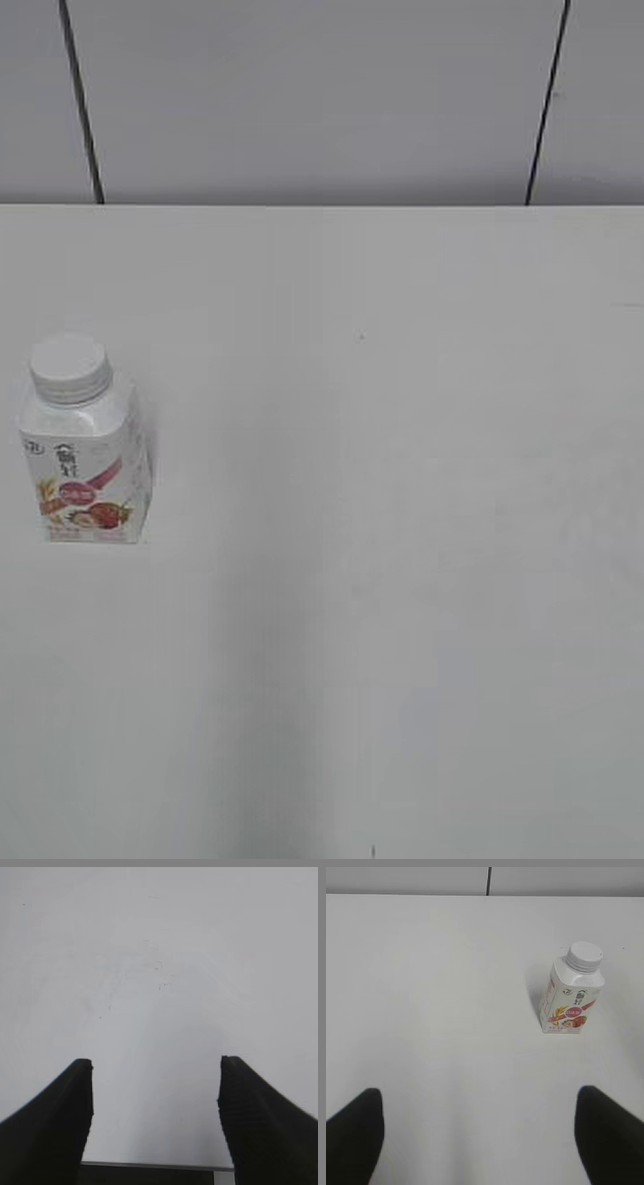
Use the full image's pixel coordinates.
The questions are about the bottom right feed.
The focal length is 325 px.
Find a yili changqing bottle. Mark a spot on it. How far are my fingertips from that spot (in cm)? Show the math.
Where the fingertips would meet: at (479, 1111), depth: about 12.0 cm
Yili changqing bottle: at (571, 996), depth: about 40.4 cm
Forward = object depth - fingertip depth = 40.4 - 12.0 = 28.4 cm
Right of the fingertips: about 12.0 cm
Down from the fingertips: about -5.8 cm
Total distance = sqrt(forward^2 + right^2 + down^2) = sqrt(28.4^2 + 12.0^2 + (-5.8)^2) = 31.4 cm
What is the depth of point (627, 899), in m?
0.699
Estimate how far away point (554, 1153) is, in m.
0.335
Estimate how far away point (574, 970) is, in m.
0.395
